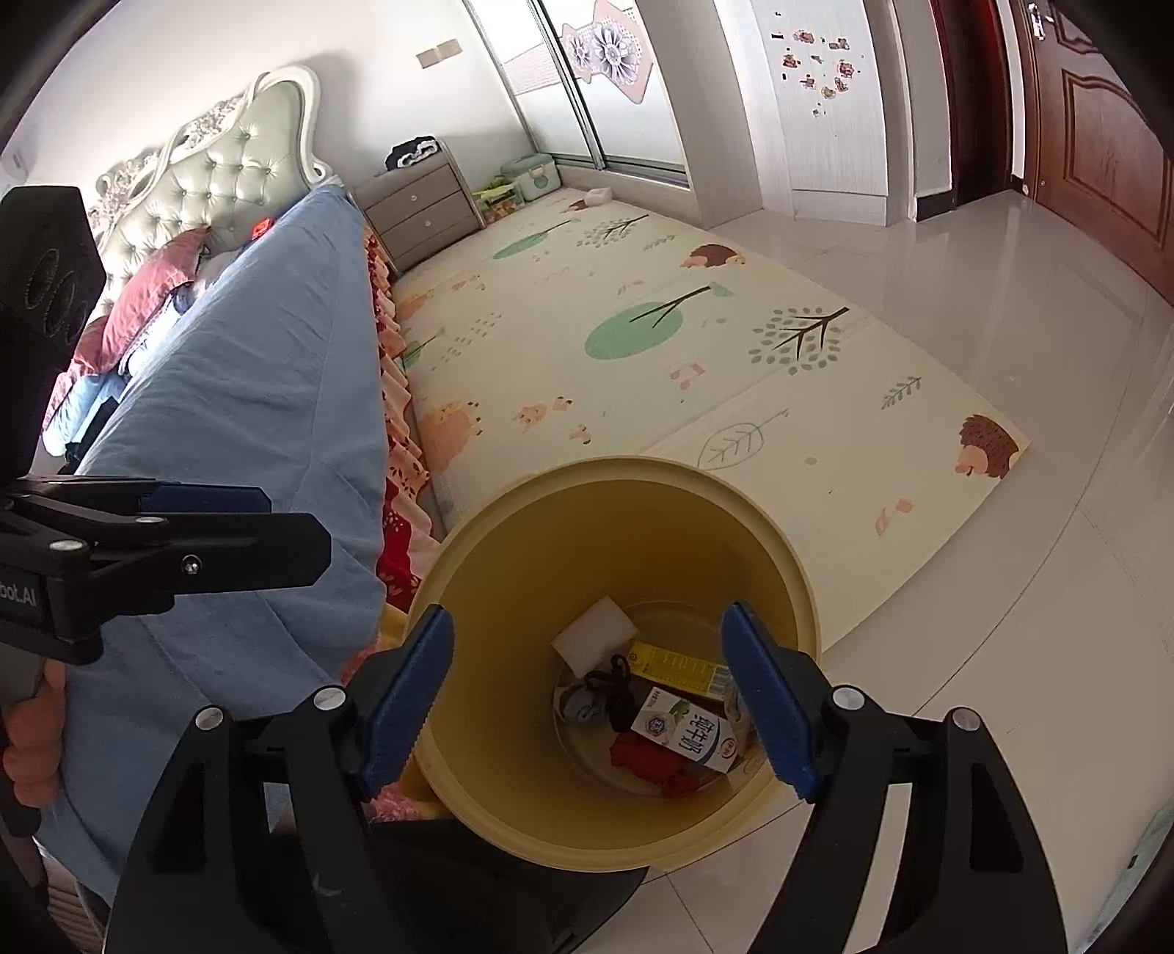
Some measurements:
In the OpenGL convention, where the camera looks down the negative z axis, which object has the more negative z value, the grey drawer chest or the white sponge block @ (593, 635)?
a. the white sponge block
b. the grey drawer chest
b. the grey drawer chest

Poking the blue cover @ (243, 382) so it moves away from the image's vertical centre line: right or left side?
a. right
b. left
a. right

